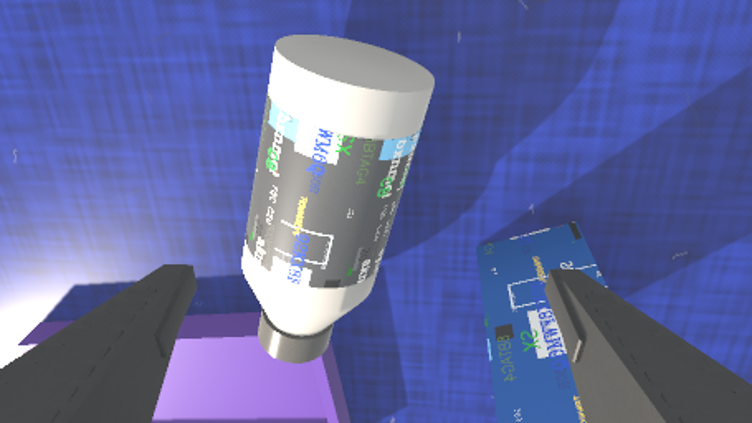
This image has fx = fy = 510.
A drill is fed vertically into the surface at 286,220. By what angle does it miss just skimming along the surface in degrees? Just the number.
71
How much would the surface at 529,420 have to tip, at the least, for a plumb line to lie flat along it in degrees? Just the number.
0
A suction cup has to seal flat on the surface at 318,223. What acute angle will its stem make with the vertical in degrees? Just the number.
4
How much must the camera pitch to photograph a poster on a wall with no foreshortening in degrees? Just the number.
59
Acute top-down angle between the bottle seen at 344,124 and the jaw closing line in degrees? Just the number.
77
